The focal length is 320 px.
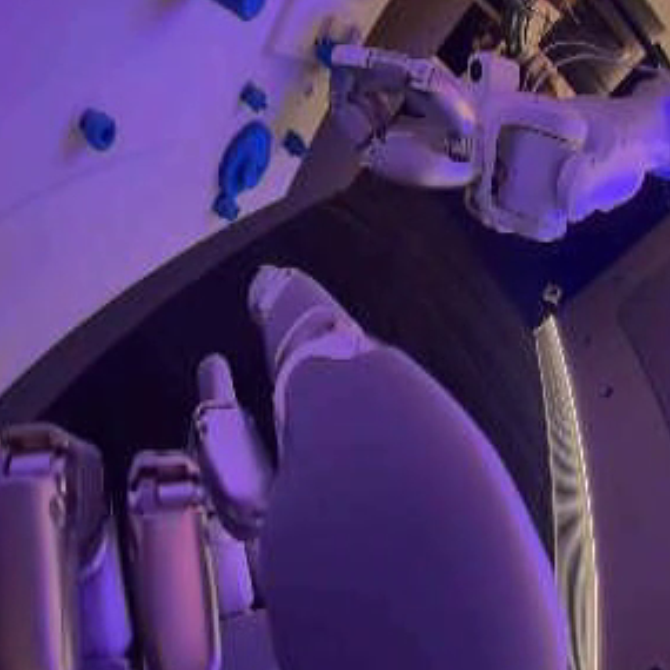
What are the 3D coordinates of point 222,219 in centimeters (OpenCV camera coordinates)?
(-11.7, -10.2, 32.1)

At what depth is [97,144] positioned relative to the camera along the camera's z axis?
107 mm

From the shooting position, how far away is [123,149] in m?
0.14

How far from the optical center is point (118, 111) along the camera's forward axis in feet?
0.41

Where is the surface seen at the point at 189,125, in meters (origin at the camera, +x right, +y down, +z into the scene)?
(-0.092, -0.116, 0.186)

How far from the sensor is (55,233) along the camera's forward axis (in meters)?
0.13

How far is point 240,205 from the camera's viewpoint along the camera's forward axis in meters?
0.34

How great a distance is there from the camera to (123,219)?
0.18 m

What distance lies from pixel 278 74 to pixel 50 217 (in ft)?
0.64

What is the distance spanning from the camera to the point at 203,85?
0.563ft

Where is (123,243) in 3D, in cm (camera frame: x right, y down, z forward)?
(-14.7, -5.9, 19.3)

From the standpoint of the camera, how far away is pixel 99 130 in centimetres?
10.4

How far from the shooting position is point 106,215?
0.531ft

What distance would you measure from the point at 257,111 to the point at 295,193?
24.9cm

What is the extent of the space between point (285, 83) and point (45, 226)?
215 millimetres

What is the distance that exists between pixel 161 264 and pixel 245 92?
0.453ft
